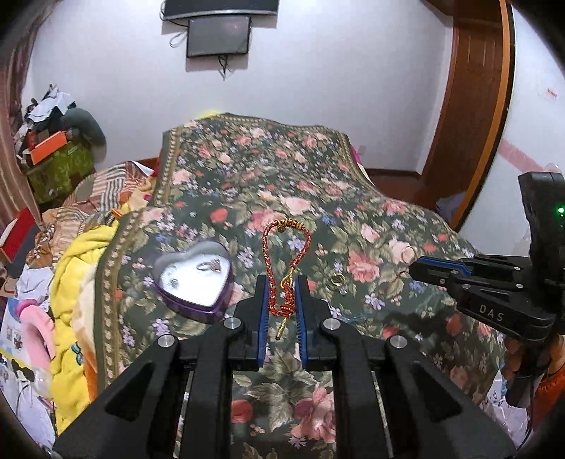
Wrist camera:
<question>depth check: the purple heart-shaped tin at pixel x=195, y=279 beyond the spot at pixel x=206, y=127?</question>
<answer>Nope</answer>
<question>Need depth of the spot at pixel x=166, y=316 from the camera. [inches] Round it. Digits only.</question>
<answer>8</answer>
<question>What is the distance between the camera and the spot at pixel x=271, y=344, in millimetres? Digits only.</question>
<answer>203</answer>
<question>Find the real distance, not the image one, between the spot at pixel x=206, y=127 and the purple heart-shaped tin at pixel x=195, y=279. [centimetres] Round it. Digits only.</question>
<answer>62</answer>
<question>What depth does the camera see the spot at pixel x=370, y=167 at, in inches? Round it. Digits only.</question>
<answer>76</answer>
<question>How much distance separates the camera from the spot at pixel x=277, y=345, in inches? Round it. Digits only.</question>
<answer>8</answer>
